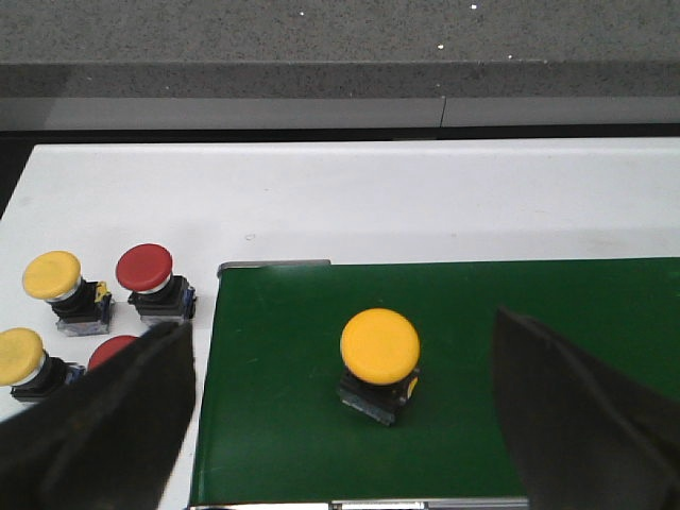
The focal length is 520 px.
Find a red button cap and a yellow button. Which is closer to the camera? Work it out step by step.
Red button cap: at (145, 266), depth ≈ 35.7 cm
Yellow button: at (378, 342), depth ≈ 27.5 cm
Comparison: 27.5 < 35.7
Closer: yellow button
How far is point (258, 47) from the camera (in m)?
0.458
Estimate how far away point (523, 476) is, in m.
0.098
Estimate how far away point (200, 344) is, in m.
0.403
